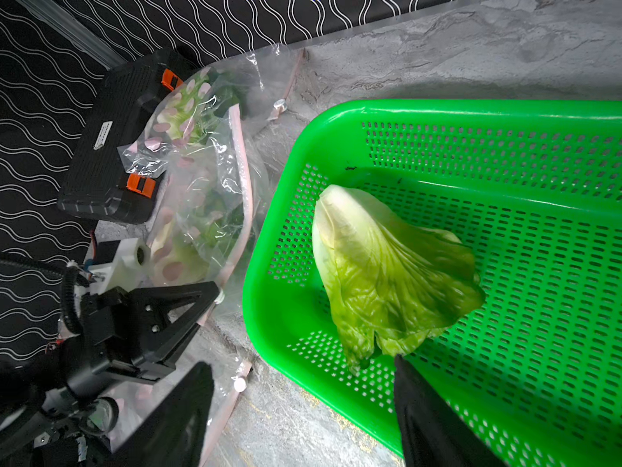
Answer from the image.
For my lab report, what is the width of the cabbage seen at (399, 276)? Around 13.8 cm
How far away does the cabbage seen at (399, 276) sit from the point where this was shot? Around 22.9 cm
